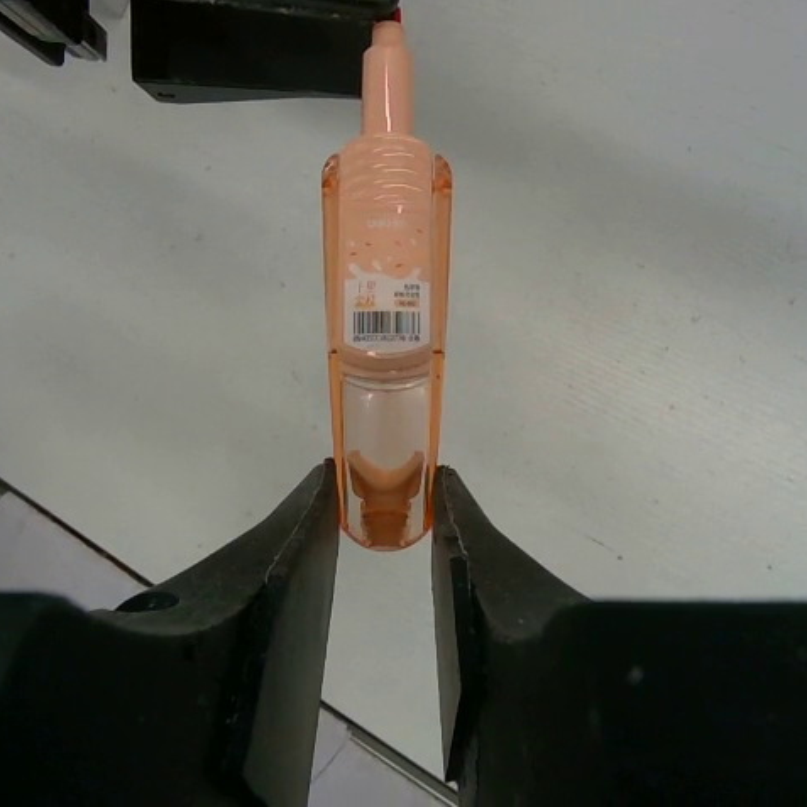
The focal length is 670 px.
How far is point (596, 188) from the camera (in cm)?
36.4
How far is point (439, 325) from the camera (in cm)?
13.5
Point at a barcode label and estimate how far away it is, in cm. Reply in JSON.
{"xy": [371, 323], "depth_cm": 12.8}
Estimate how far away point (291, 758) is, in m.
0.09
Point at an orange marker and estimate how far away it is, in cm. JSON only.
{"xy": [386, 181], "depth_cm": 12.5}
